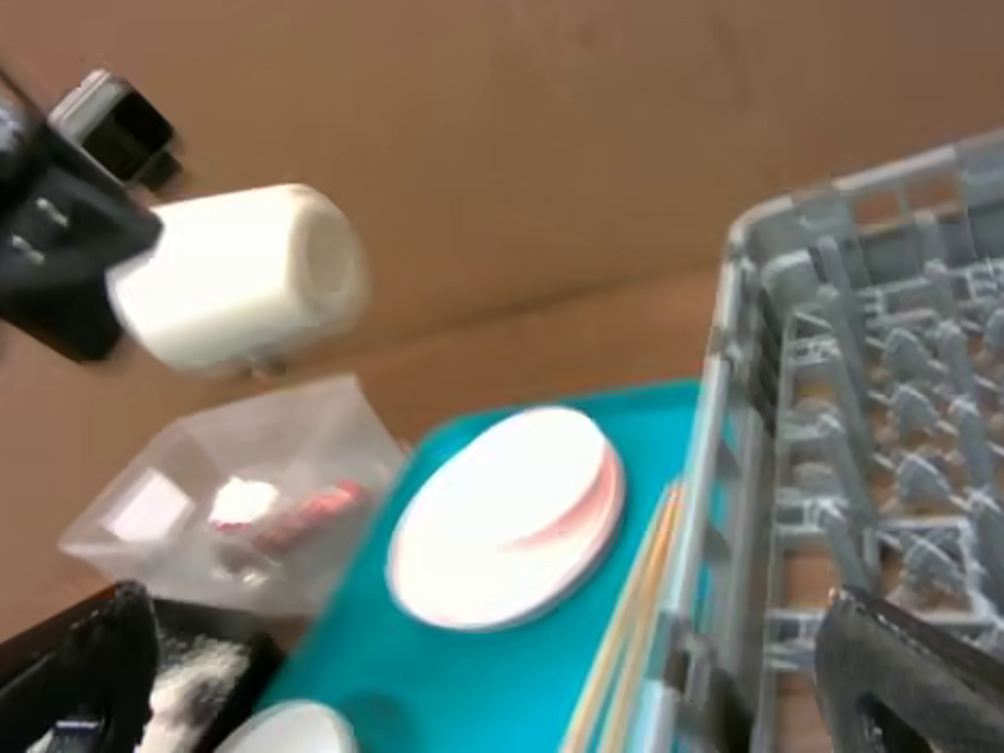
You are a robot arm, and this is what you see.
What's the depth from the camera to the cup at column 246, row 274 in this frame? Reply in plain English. 27.1 centimetres.
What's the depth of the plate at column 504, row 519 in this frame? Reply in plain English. 48.5 centimetres.
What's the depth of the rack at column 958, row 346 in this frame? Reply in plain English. 40.9 centimetres.
